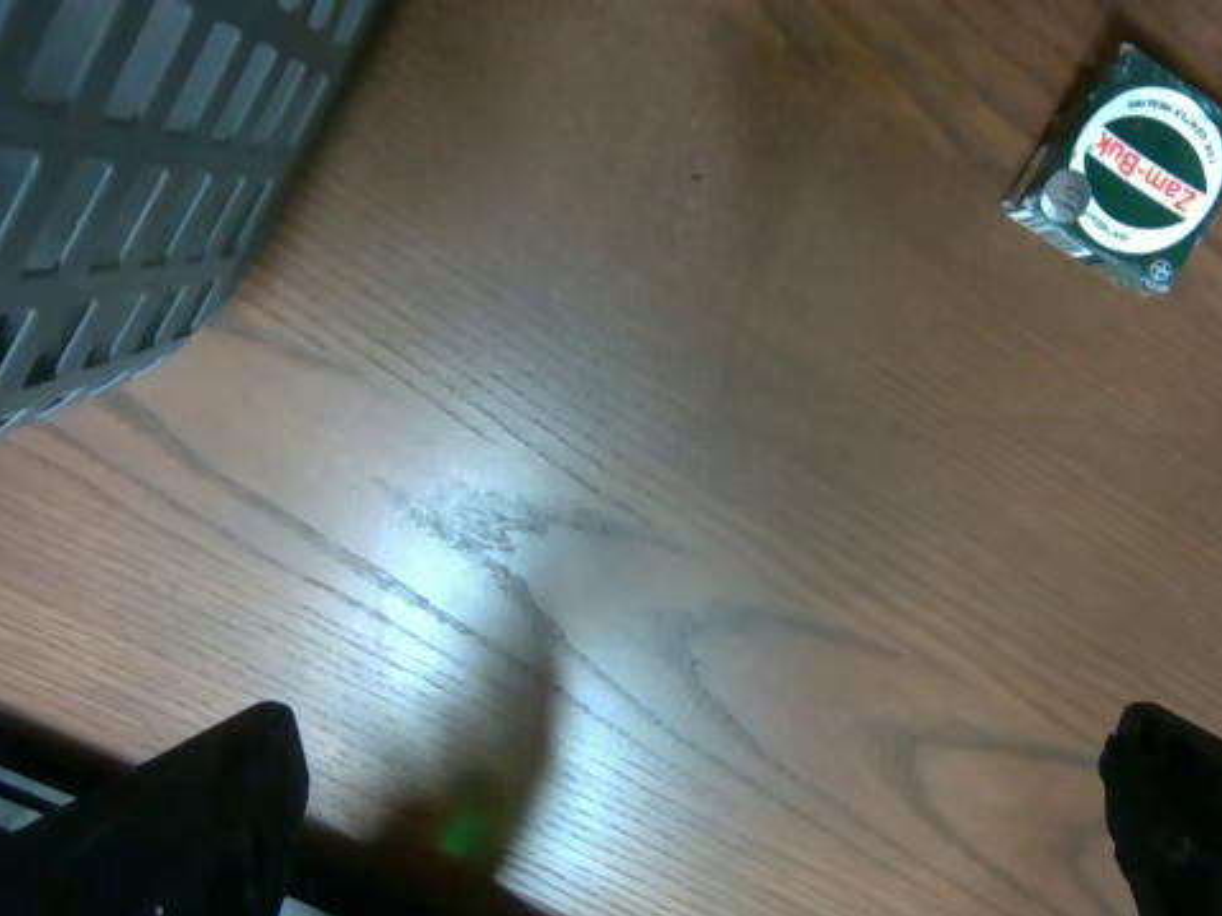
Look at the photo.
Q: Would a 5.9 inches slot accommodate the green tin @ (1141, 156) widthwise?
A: Yep
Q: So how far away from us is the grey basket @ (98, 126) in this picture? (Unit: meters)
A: It's about 0.159 meters away.
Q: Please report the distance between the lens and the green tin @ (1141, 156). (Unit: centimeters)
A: 28.6 centimeters.
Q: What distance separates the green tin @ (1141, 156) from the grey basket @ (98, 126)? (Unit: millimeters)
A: Just about 302 millimeters.
